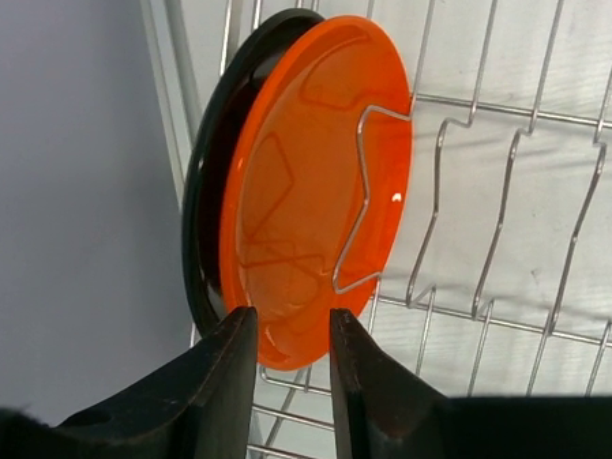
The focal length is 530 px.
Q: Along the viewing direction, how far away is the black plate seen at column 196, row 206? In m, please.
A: 0.162 m
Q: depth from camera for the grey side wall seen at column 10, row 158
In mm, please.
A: 229 mm
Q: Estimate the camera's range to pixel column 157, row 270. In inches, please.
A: 12.9 in
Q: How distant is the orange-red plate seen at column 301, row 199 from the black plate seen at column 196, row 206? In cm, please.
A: 6.4 cm
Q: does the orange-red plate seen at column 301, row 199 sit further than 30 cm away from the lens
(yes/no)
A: no
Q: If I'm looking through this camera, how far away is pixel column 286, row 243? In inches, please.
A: 8.3 in
